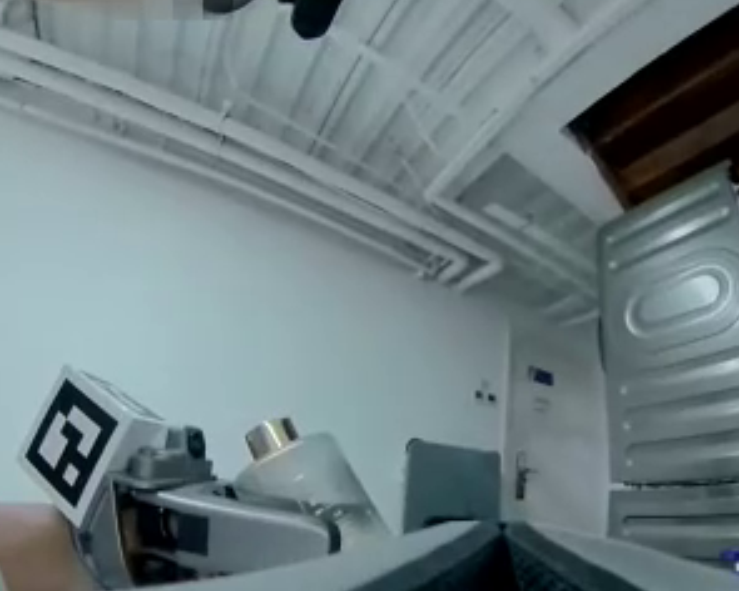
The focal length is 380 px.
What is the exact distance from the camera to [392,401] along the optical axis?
2231 mm

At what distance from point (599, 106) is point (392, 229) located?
1.37 m

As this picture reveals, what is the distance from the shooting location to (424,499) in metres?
1.83

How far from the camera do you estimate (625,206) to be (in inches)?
61.21

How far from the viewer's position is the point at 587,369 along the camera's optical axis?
116.86 inches

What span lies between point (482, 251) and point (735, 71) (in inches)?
66.24

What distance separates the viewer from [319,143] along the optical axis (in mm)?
2317

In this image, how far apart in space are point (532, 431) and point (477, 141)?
2055mm

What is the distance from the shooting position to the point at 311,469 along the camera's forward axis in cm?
19.6

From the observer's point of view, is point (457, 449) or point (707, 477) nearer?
point (707, 477)

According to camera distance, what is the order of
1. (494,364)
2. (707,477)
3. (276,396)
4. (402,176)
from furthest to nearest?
(494,364) > (402,176) > (276,396) > (707,477)

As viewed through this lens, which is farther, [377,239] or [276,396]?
[377,239]

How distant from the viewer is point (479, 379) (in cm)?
251.9

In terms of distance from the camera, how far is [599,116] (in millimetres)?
1557

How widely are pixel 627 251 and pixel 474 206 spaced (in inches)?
61.12

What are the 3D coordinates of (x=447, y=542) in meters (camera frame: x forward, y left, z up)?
(0.089, -0.017, -0.066)

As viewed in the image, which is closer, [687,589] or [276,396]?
[687,589]

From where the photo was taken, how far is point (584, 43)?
3.786 ft

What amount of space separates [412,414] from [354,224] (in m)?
1.25

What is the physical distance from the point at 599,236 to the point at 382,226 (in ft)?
4.75

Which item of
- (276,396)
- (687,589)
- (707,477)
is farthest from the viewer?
(276,396)

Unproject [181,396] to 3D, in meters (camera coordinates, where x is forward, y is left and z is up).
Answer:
(1.858, 0.931, -0.467)

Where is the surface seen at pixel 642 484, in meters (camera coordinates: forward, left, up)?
(0.663, -0.614, -0.456)
